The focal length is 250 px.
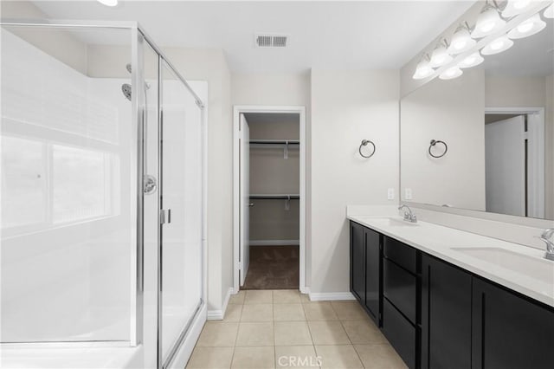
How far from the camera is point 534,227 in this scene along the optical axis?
1.37m

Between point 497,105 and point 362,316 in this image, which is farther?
point 362,316

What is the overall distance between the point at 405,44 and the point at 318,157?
128 centimetres

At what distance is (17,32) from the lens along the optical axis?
4.31 feet

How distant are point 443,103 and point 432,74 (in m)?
0.32

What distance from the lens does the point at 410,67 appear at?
2.47 metres

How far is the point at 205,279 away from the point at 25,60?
1.97 metres

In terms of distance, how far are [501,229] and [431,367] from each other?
0.95 metres

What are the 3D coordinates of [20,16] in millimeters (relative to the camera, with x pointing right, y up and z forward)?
(-1707, 1114, 1632)

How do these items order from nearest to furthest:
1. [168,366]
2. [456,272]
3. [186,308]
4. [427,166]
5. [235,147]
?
[456,272] < [168,366] < [186,308] < [427,166] < [235,147]

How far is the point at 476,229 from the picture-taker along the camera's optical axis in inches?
68.4

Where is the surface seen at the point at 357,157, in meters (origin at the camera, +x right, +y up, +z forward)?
(0.86, 0.29, 2.64)

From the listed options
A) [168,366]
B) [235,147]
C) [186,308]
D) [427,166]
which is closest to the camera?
[168,366]

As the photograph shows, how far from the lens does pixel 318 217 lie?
103 inches

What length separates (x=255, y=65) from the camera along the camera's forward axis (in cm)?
259

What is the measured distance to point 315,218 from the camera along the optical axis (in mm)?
2619

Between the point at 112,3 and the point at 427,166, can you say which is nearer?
the point at 112,3

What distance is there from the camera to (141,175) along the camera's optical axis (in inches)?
45.9

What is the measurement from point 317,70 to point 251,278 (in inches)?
103

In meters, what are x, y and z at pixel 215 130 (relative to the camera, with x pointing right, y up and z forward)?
(-0.58, 0.51, 2.30)

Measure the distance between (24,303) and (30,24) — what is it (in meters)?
1.56

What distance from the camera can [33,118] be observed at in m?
1.52

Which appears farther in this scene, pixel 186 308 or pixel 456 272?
pixel 186 308
